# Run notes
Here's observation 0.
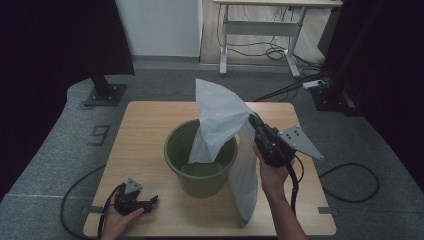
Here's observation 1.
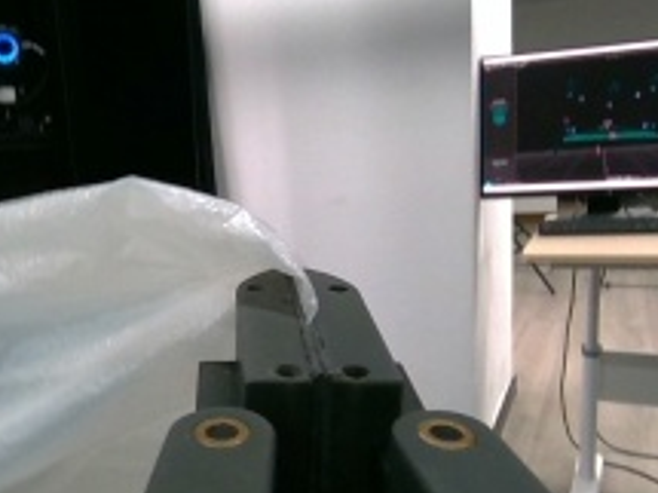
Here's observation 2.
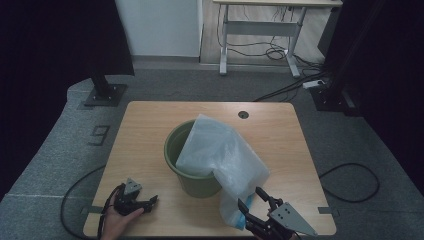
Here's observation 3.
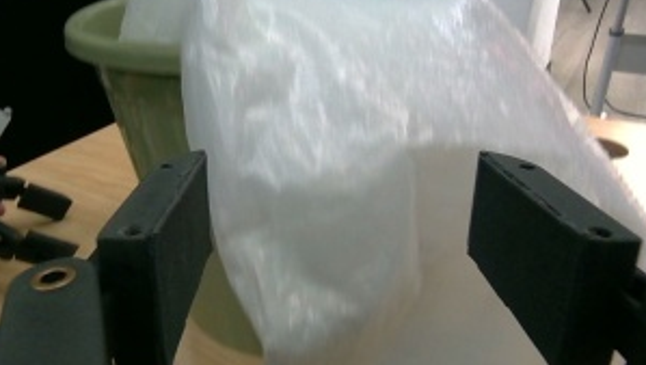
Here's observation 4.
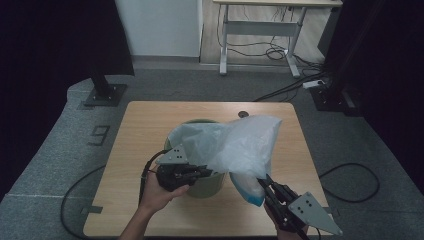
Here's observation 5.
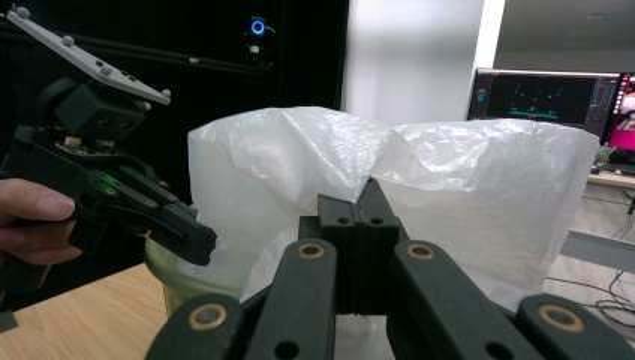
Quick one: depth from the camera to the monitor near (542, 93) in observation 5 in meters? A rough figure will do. 1.6 m.
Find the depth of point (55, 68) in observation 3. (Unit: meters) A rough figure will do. 1.2 m.
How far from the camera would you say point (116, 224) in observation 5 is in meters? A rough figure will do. 0.2 m.
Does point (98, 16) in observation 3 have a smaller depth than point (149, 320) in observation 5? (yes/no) Yes.
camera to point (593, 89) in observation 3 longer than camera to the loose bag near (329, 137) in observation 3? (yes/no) Yes.
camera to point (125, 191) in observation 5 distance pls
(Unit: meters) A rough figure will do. 0.2 m.
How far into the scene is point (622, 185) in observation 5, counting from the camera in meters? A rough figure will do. 1.2 m.
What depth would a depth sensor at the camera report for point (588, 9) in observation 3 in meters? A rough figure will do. 3.5 m.
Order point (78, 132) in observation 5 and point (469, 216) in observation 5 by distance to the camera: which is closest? Point (469, 216) in observation 5.
